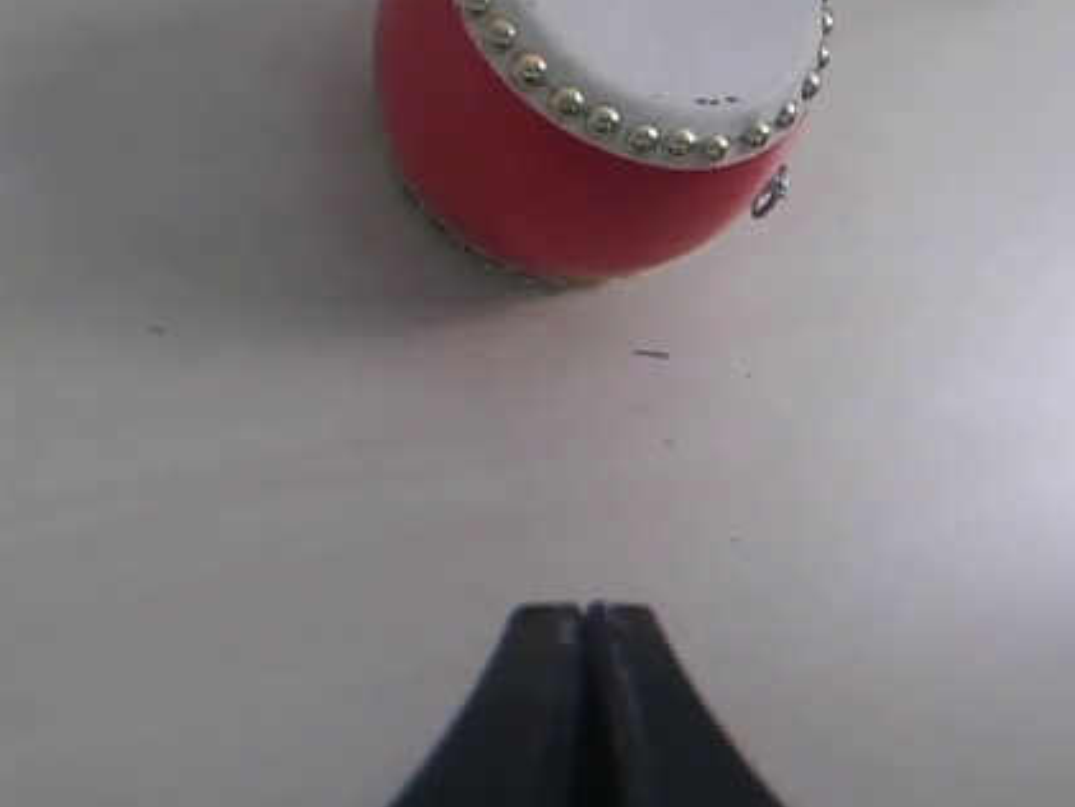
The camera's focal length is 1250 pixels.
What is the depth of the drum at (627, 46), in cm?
37.2
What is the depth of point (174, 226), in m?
0.391
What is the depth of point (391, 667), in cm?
37.1
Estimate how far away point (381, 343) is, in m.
0.404
